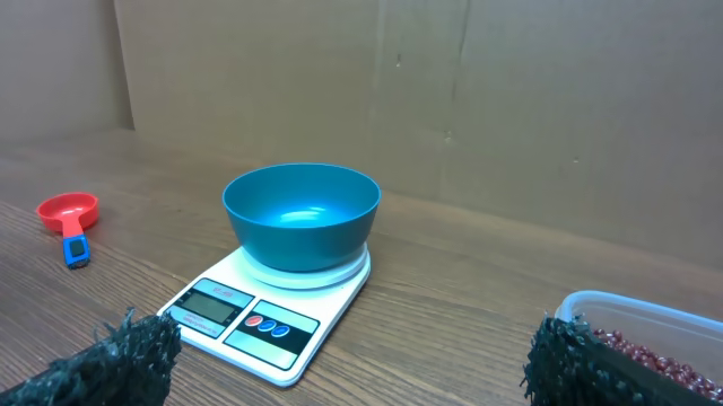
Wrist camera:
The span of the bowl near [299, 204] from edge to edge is 5 in.
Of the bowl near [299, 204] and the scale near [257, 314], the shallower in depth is the scale.
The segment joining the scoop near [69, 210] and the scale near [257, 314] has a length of 15 in.
